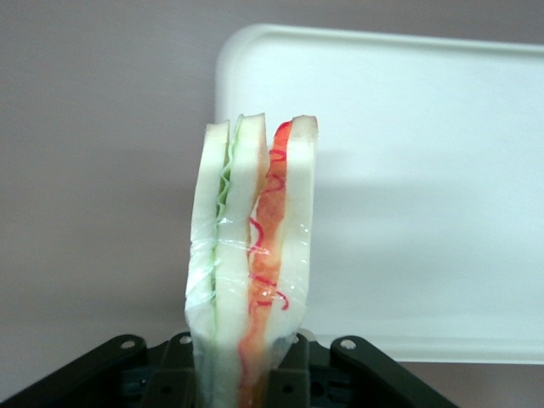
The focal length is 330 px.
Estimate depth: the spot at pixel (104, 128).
Around 0.250 m.
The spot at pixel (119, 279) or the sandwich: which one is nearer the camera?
The sandwich.
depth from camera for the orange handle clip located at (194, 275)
I don't see the orange handle clip anywhere in the frame.
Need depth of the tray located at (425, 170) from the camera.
Around 0.263 m.
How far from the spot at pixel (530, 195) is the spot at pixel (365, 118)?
Around 0.155 m.
